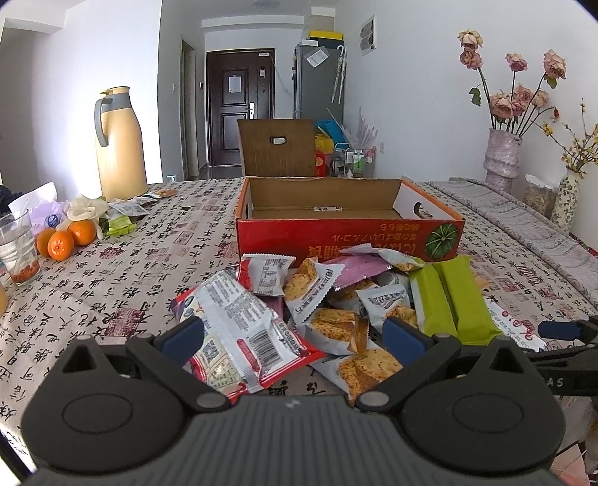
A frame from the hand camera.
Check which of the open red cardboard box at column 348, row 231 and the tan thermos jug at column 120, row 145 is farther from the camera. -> The tan thermos jug
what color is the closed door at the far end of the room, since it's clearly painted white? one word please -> brown
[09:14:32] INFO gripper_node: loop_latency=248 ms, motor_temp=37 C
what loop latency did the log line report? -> the log line reported a loop latency of 248 ms.
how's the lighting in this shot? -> bright and fairly even indoors
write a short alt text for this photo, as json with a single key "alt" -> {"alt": "a robot gripper facing a pile of wrapped snacks and a cardboard box on a table covered with a printed cloth"}
